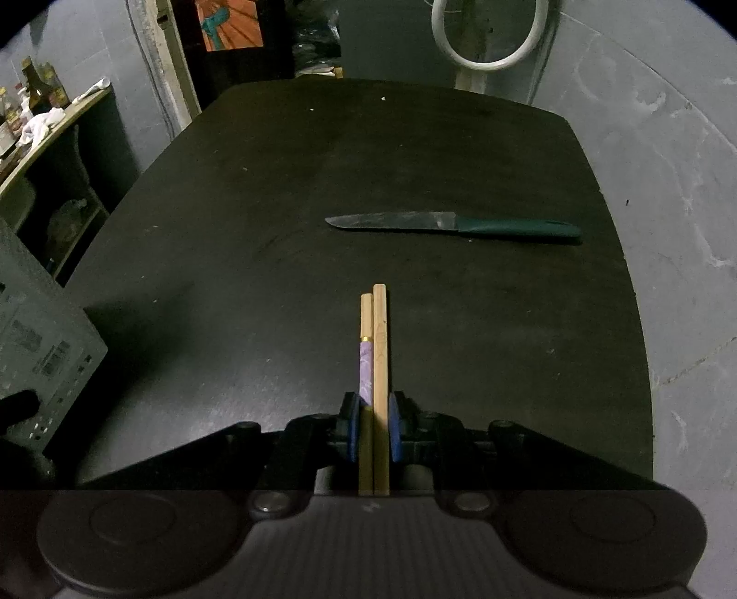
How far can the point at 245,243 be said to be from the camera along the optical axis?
0.23 metres

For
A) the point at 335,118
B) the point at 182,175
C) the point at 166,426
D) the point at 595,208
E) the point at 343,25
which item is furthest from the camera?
the point at 343,25

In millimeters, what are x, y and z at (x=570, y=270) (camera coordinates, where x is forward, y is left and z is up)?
(221, -145, 36)

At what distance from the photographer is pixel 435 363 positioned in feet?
0.62

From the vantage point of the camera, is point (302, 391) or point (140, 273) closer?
point (302, 391)

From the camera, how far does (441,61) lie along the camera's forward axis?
0.80 m

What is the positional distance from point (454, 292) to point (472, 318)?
0.02 meters

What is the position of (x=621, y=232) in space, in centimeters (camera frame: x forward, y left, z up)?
(24.2, -22.3, 7.8)

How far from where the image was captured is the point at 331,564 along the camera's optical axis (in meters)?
0.04

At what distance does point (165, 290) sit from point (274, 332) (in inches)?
3.93

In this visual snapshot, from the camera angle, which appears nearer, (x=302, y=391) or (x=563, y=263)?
(x=302, y=391)

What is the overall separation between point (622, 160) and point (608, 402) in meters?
0.23

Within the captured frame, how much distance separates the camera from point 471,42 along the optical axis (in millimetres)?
490

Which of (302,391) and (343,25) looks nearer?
(302,391)

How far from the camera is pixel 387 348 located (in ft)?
0.62

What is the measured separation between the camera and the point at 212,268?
0.23 meters

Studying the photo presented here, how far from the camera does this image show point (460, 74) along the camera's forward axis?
57.0 cm

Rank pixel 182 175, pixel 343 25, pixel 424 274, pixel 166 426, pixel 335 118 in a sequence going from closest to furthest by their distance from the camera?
pixel 166 426, pixel 424 274, pixel 182 175, pixel 335 118, pixel 343 25

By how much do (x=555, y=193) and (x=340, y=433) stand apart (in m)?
0.28

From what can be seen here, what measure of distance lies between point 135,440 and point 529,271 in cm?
28.3

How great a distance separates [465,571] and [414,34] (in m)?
1.11

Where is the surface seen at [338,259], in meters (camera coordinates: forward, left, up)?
(0.225, 0.023, 0.040)

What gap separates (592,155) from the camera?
29.8 centimetres
